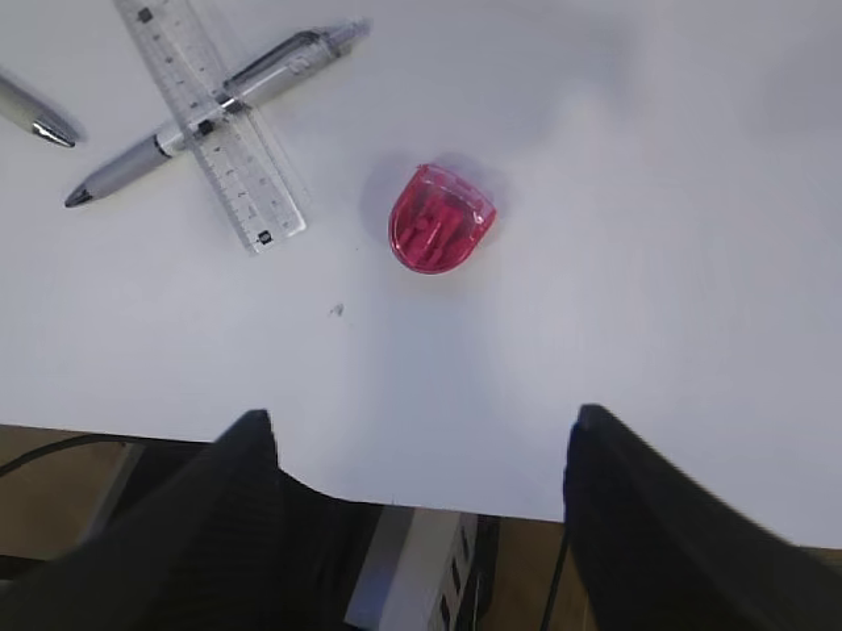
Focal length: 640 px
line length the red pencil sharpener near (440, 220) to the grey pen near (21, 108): 7.2 inches.
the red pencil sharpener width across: 1.4 inches.
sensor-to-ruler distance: 10.5 inches.
